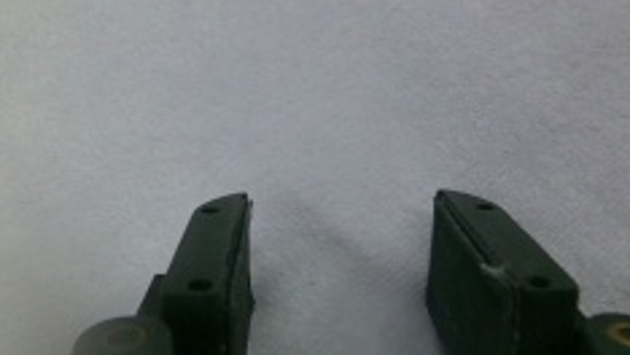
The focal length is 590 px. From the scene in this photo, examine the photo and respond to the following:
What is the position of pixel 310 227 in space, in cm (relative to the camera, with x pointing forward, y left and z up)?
(13.7, 0.1, -1.2)

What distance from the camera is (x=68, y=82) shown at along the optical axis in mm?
175

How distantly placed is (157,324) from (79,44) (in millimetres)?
137

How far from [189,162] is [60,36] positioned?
69 mm

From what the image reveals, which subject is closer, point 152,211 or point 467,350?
point 467,350

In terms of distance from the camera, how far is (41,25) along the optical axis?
7.37 inches

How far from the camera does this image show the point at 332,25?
172 mm

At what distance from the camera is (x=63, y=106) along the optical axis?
171mm

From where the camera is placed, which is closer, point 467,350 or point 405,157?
point 467,350

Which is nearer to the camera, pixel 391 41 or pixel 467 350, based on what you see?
pixel 467 350

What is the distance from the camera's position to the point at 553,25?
6.60 inches

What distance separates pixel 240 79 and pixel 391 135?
46 millimetres

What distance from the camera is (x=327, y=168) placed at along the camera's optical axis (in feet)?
0.48

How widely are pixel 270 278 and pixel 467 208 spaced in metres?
0.06

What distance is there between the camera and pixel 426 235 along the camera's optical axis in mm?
134

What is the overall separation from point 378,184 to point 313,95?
35mm

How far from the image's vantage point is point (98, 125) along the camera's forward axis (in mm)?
166

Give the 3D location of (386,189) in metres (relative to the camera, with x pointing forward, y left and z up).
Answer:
(0.140, -0.017, -0.003)

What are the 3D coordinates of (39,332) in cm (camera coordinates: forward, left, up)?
(13.1, 6.4, -3.6)

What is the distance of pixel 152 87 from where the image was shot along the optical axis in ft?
0.56

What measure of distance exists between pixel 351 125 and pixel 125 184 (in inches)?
2.46
